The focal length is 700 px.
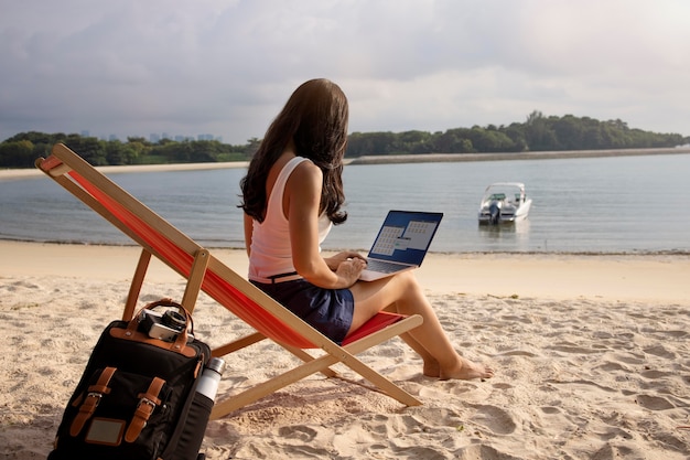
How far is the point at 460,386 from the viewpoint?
3.28 meters

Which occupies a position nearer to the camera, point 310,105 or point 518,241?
point 310,105

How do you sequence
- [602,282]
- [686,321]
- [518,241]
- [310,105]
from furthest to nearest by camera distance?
[518,241]
[602,282]
[686,321]
[310,105]

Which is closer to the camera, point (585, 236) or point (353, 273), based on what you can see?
point (353, 273)

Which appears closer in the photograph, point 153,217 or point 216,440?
point 153,217

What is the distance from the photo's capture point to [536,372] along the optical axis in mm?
3559

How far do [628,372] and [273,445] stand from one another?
192cm

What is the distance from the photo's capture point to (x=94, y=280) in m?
7.14

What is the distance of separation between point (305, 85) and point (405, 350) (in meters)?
2.01

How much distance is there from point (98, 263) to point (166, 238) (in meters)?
8.90

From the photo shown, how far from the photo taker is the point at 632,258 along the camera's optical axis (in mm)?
12375

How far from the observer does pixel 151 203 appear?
31.2 metres

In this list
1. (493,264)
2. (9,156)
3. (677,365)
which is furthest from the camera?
(9,156)

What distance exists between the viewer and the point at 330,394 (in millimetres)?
3268

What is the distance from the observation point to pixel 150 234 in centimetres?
258

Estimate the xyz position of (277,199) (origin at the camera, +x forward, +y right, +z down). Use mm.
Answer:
(2615, -253, -115)

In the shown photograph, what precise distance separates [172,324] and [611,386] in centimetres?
215

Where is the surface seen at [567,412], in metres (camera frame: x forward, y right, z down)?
(2.91, 0.92, 0.76)

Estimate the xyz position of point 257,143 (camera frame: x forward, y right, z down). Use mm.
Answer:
(3055, -382, -375)

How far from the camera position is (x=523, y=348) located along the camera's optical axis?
4.08 m

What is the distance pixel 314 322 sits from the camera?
2.77 meters

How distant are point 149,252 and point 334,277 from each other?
731 mm

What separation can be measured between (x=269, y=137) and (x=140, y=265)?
0.77 metres
